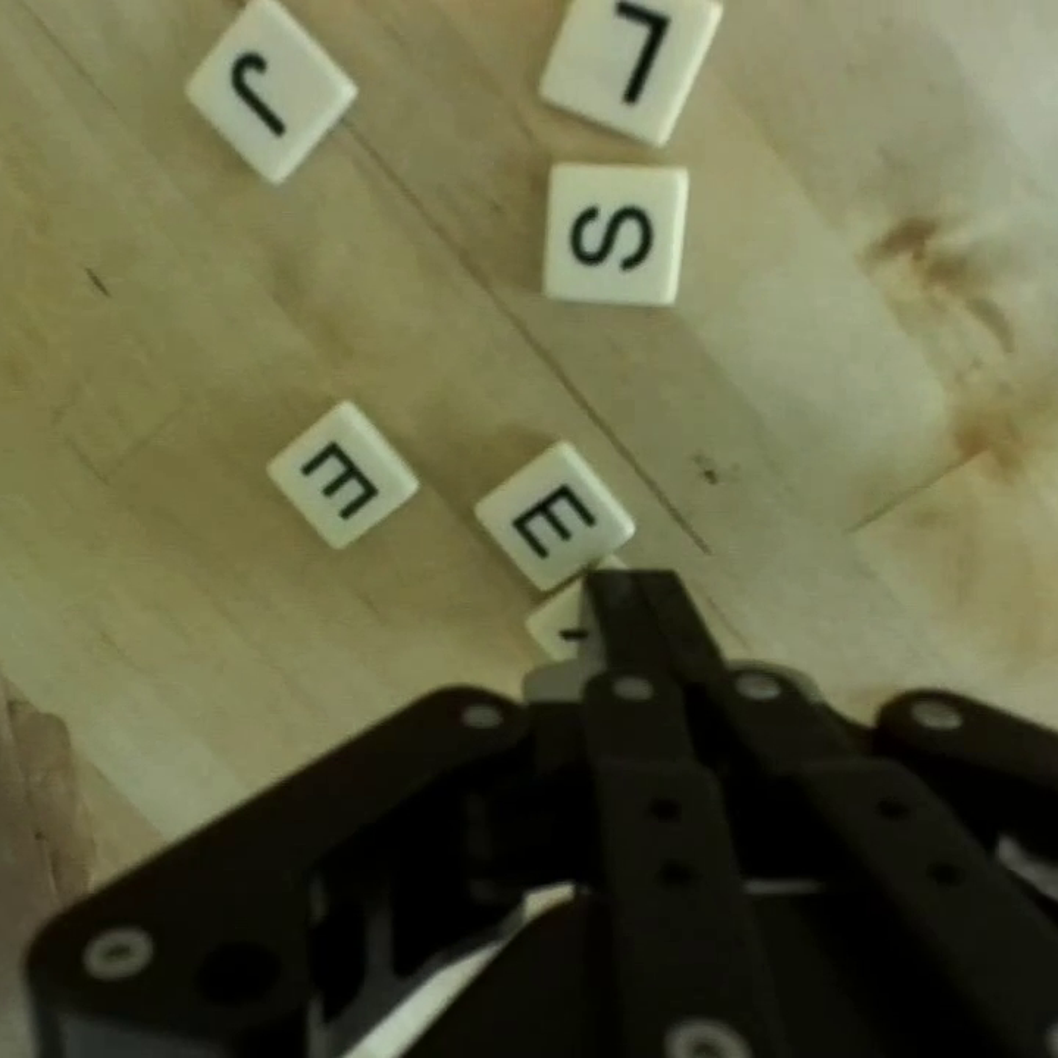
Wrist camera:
depth from camera for the tile at x=341, y=475 -> roughly 17.3cm
Does the width of the tile at x=341, y=475 exceed 3cm? Yes or no? -> no
